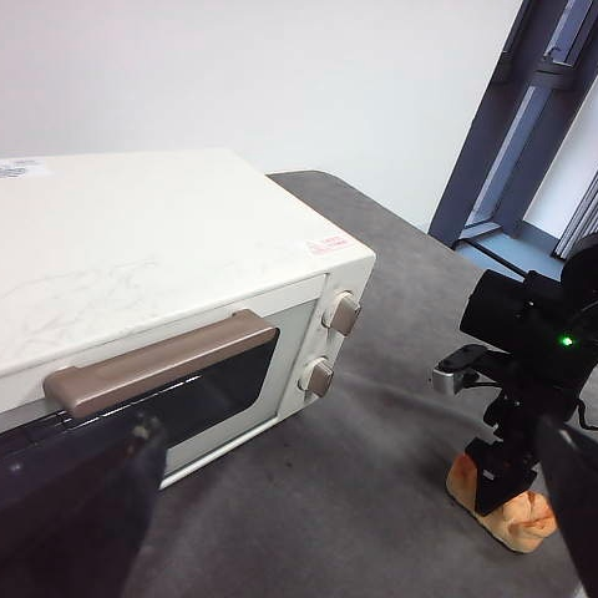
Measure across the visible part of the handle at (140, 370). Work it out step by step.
Physical size ~ 13.4 cm
Edges: (50, 401), (274, 326)
Size in the image = sqrt((274 - 50)**2 + (401 - 326)**2) = 236 px
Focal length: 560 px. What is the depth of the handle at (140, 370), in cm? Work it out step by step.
Distance = focal length * physical size / size in the image = 560 * 13.4 / 236 = 31.8 cm
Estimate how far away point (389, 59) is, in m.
1.189
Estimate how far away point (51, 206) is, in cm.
37.7
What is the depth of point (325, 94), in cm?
110.1
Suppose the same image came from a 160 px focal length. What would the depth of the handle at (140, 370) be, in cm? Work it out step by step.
Distance = focal length * physical size / size in the image = 160 * 13.4 / 236 = 9.1 cm
